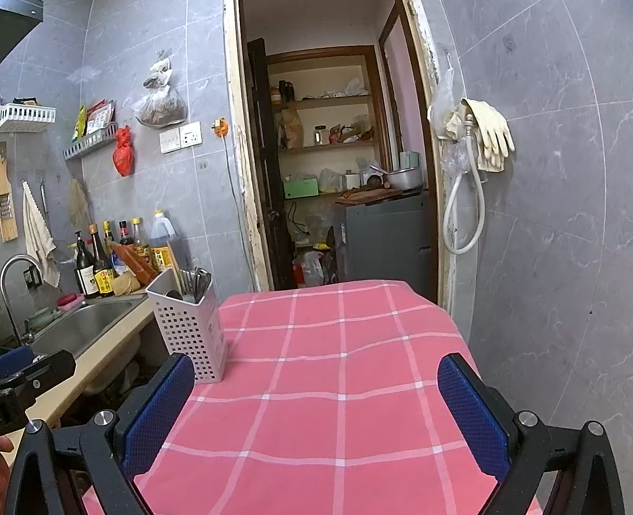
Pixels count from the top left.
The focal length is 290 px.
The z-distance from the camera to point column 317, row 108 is two hundred sixteen centimetres.
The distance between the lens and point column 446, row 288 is one hundred seven centimetres.
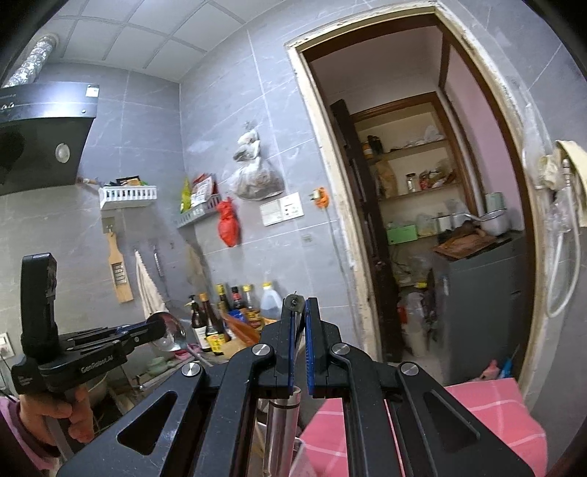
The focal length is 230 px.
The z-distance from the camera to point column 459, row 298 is eighty-five centimetres.
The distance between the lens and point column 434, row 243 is one hundred sixty-seven centimetres.
